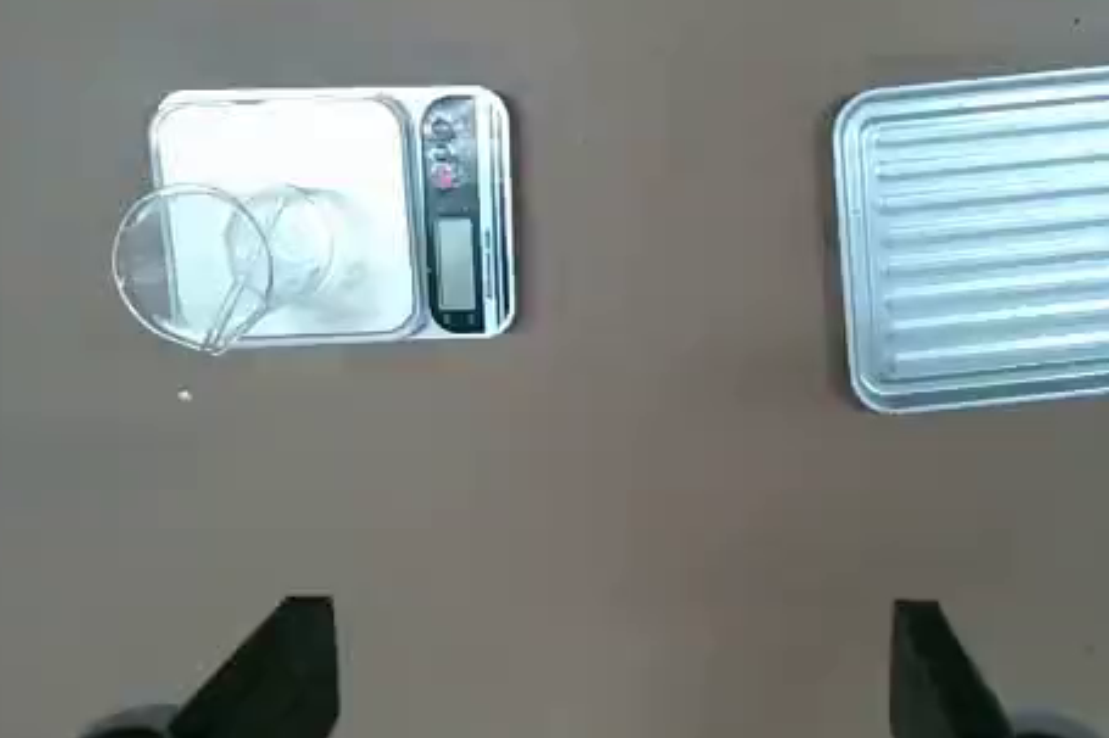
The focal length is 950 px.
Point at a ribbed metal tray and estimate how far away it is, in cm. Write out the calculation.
Pixel: (1051, 232)
Endpoints: (1041, 73), (1070, 393)
Size in pixels = sqrt((1070 - 1041)**2 + (393 - 73)**2) = 321 px
Physical size ~ 19.8 cm
Distance from the camera = focal length * physical size / size in pixels = 950 * 19.8 / 321 = 58.6 cm
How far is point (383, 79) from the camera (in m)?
0.560
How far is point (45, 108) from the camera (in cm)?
55.9
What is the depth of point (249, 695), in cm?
11.2
